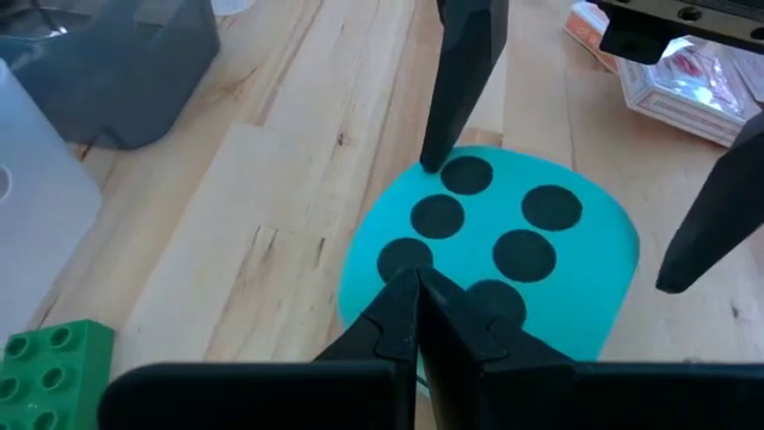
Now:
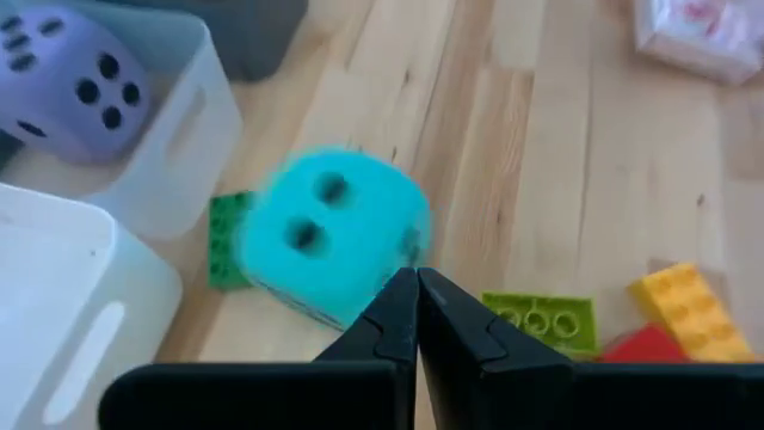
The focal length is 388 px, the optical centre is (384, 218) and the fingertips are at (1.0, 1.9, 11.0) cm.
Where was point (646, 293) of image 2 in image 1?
out of view
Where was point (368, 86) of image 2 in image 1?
[288, 149]
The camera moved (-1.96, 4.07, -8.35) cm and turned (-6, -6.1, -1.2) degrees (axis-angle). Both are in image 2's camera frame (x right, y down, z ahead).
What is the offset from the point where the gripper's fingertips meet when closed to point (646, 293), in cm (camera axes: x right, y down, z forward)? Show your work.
Match in image 1: out of view, so can't triangulate
Estimated depth ≈ 22.4 cm
Right of the camera ≈ 15.3 cm
Down from the camera ≈ 4.4 cm
Offset = (right, down, depth) - fingertips = (15.3, 4.4, 22.4) - (1.0, 1.9, 11.0) = (14.3, 2.5, 11.4) cm
If I closed now, would that point be between the fingertips? no
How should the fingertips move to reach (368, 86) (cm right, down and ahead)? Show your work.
Match in image 1: (288, 149)
Lens distortion: small
With the camera's turn undone = (288, 149) rotated by (6, 6.1, 1.2) degrees = (331, 106)
Disparity in x = 331 - 368 = -37 px
Pixels from centre = 331 - 384 = -53 px
Depth = (focal length * move right - pixels from centre * move ahead) / disparity = (388 * (-1.96) - (-53) * (-8.35)) / (-37) = (-760.48 - 442.55) / (-37) = -1203.03 / (-37) = 32.5 cm
Right of the camera = (x - centre x) * depth / focal length = (368 - 384) * 32.5 / 388 = -1.3 cm
Down from the camera = (y - centre y) * depth / focal length = (86 - 218) * 32.5 / 388 = -11.1 cm
Offset = (right, down, depth) - fingertips = (-1.3, -11.1, 32.5) - (1.0, 1.9, 11.0) = (-2.3, -13.0, 21.5) cm
If I closed now, would that point be between the fingertips? no
